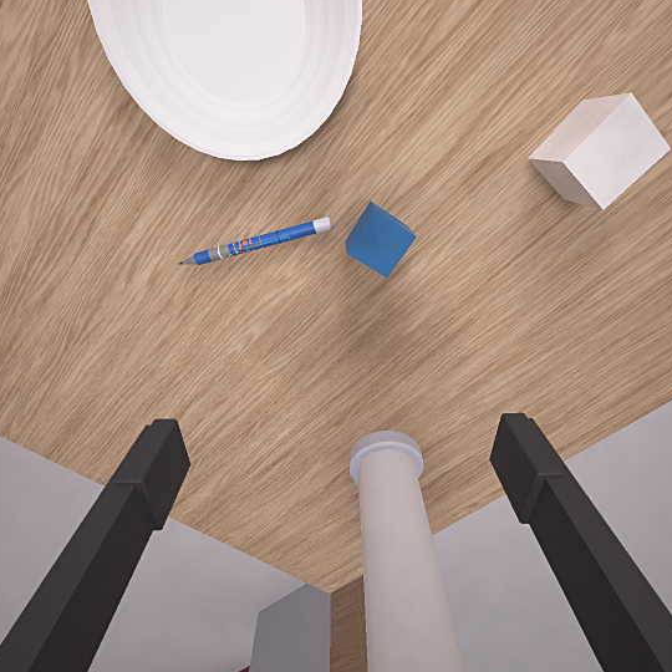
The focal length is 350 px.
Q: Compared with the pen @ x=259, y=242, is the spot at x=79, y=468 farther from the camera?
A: Yes.
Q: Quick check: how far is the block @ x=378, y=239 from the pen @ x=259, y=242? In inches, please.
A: 4.1 inches.
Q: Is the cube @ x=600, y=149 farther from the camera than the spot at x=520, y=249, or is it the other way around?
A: The spot at x=520, y=249.
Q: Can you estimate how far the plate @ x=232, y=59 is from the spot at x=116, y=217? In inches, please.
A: 6.2 inches.
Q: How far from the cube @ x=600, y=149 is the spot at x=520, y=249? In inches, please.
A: 3.8 inches.
